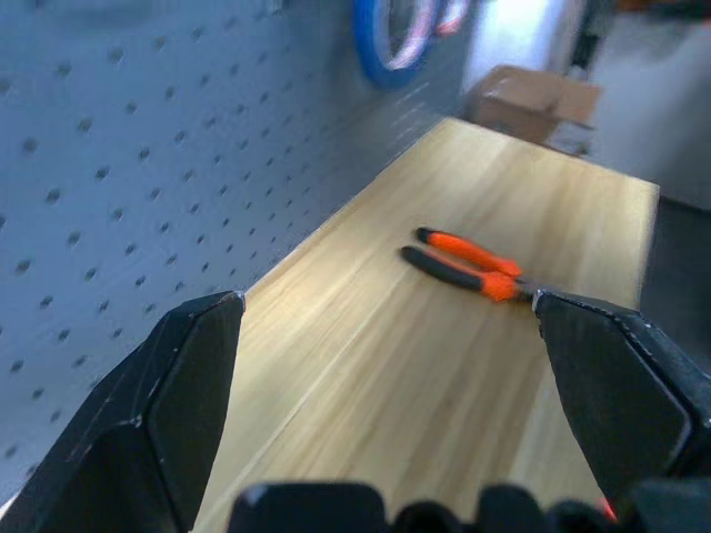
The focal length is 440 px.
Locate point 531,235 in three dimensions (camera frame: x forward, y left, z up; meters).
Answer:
(0.455, -0.183, 0.034)

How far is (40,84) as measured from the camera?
0.167m

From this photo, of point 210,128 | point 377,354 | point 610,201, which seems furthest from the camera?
point 610,201

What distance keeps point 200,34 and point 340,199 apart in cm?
23.8

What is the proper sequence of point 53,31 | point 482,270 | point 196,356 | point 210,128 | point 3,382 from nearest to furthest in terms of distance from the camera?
point 196,356
point 53,31
point 3,382
point 210,128
point 482,270

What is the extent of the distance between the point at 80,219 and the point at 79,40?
0.078 m

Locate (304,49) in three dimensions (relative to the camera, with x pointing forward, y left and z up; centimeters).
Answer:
(29.8, 3.4, 15.0)

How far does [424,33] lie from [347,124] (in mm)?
98

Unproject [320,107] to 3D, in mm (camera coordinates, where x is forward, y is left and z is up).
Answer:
(343, 27, 127)

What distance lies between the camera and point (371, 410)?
294mm

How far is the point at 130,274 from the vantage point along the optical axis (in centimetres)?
24.5

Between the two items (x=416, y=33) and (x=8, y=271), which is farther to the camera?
(x=416, y=33)

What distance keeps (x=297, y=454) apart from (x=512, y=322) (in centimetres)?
20.3

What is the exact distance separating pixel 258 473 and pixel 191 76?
22.8cm

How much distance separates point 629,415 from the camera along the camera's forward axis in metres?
0.072

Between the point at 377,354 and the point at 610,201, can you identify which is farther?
the point at 610,201

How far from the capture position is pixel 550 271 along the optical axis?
41.5 centimetres

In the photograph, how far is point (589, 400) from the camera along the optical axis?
0.273 feet

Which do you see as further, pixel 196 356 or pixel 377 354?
pixel 377 354

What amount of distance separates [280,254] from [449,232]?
172 millimetres

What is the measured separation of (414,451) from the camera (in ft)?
0.909

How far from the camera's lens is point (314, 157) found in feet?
1.212

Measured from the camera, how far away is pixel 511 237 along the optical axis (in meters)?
0.449
